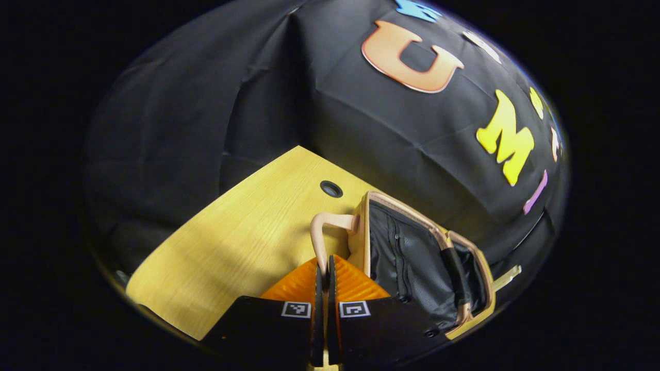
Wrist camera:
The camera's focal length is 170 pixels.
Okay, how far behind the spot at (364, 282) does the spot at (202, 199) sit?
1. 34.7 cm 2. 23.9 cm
1

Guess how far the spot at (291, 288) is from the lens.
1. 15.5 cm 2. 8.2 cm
2

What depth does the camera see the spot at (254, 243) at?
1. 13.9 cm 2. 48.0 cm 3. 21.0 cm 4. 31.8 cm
1

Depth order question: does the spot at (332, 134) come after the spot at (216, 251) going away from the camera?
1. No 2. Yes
2

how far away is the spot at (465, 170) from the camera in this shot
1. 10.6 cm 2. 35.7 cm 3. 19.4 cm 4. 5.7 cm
2

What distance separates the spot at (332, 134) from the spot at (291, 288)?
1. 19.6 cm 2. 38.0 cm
2

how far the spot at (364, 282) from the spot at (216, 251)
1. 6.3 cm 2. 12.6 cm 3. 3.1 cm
2

